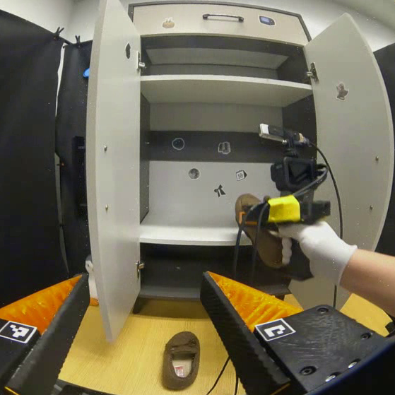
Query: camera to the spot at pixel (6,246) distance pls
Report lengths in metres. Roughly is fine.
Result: approx. 0.70 metres
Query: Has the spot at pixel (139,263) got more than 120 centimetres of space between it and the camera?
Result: no
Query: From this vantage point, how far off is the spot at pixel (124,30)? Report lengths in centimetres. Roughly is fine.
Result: approx. 32 centimetres
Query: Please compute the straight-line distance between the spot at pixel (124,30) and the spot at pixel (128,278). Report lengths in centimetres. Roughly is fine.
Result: approx. 61 centimetres
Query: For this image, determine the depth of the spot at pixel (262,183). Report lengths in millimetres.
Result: approx. 865 millimetres
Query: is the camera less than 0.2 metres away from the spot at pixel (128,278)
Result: no
